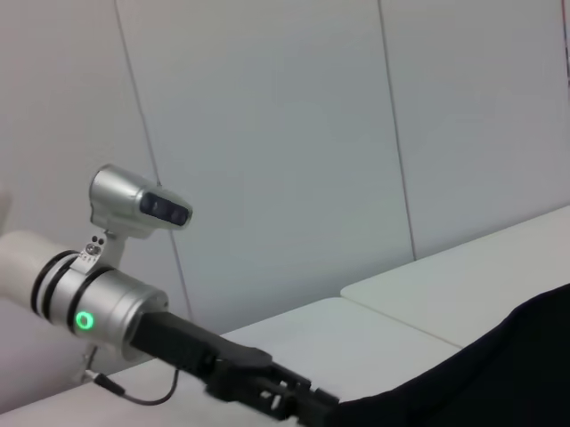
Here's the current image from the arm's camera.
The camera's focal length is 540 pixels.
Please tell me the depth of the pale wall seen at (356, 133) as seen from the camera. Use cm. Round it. The camera is 89 cm from the pale wall seen at (356, 133).
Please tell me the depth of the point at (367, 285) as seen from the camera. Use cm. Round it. The camera is 87 cm from the point at (367, 285).
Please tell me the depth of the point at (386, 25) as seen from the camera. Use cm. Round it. The camera is 88 cm from the point at (386, 25).
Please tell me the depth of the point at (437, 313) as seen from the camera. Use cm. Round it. The camera is 70 cm from the point at (437, 313).
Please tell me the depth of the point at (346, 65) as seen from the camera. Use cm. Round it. The camera is 86 cm from the point at (346, 65).
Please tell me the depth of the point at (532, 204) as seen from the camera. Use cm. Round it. The camera is 105 cm from the point at (532, 204).
